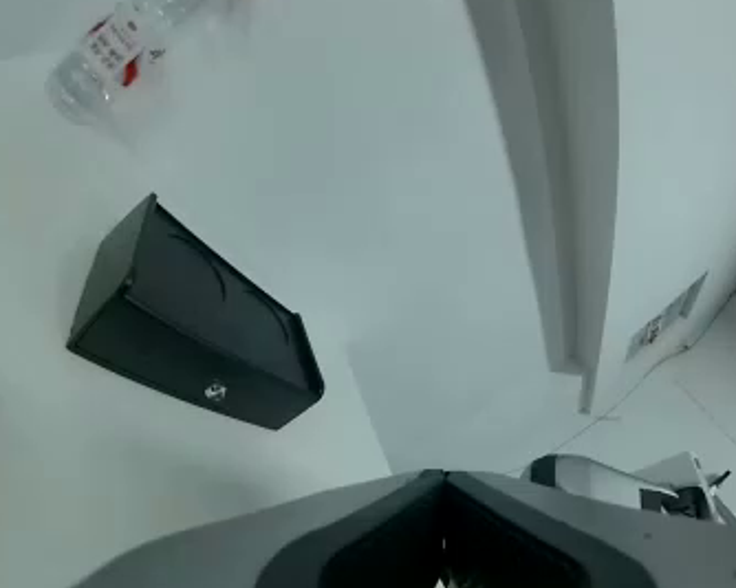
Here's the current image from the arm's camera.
How much distance lies between the pale stud at pixel <217, 390> and the spot at pixel <556, 439>, point to point? A rough figure will do.
Answer: approx 203 cm
Camera distance of the pale stud at pixel <217, 390>? A rough figure will do.
Answer: I'd estimate 30 cm.
If I'm looking through this camera, how far away is the spot at pixel <633, 98>? A rough figure will do.
Answer: It's about 42 cm away.
From the camera, how far is the spot at pixel <146, 478>? A rough figure will do.
Answer: I'd estimate 21 cm.
Of the spot at pixel <179, 232> and the spot at pixel <556, 439>, which is a longer way from the camera?
Answer: The spot at pixel <556, 439>, by depth.
